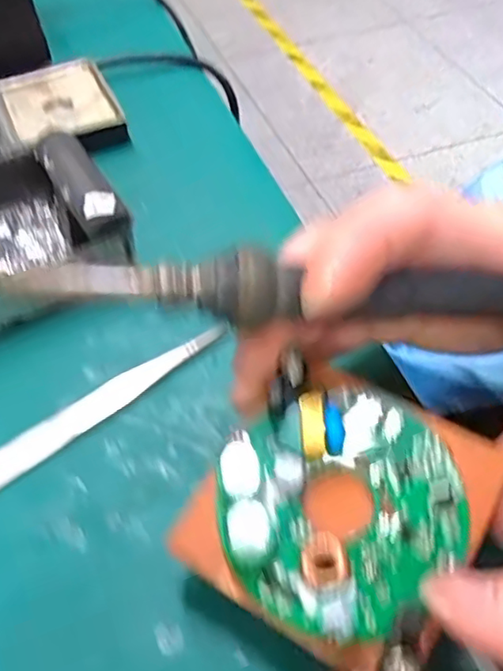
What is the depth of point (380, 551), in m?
0.15
